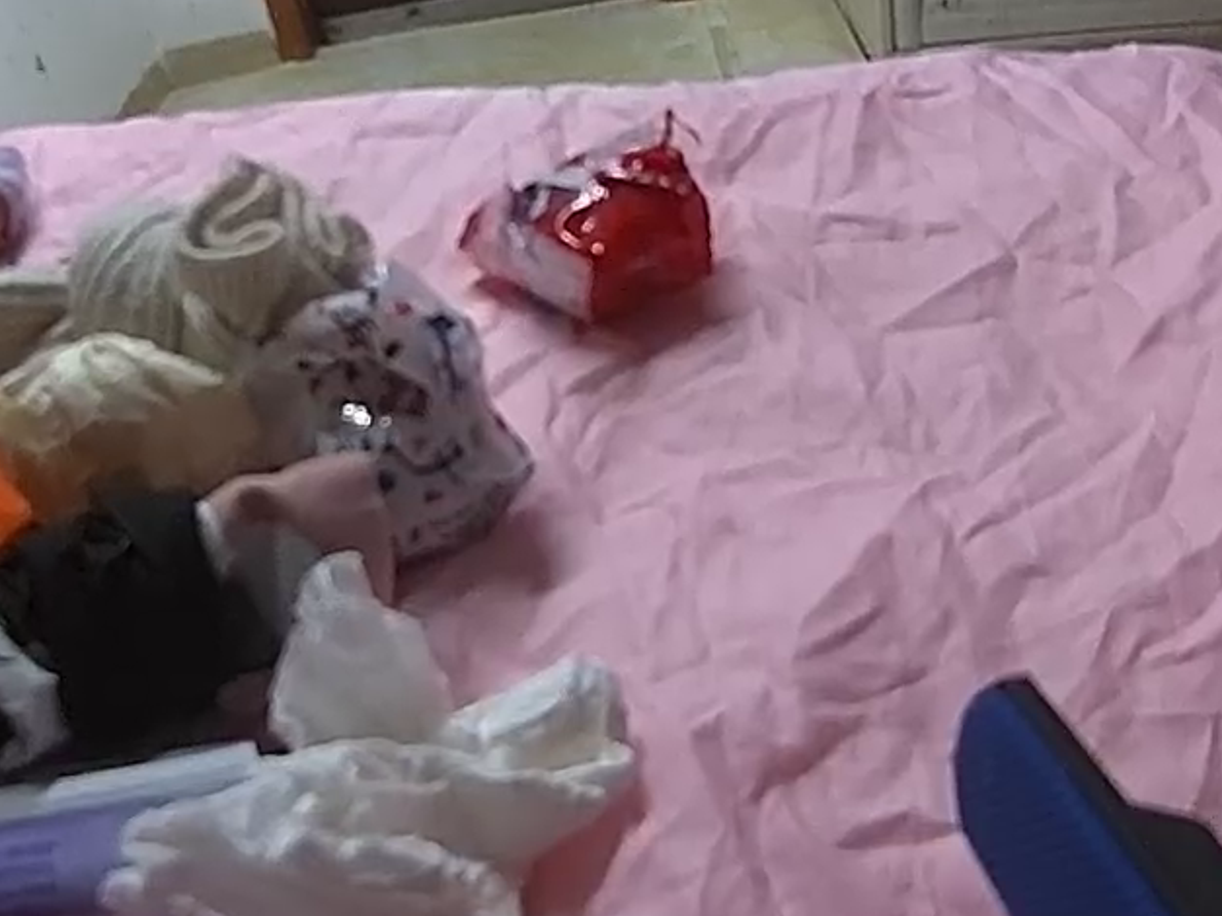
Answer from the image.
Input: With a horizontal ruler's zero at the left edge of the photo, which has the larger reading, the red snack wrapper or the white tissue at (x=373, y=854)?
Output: the red snack wrapper
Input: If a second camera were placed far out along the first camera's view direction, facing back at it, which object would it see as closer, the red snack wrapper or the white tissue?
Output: the red snack wrapper
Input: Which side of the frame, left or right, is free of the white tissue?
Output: right
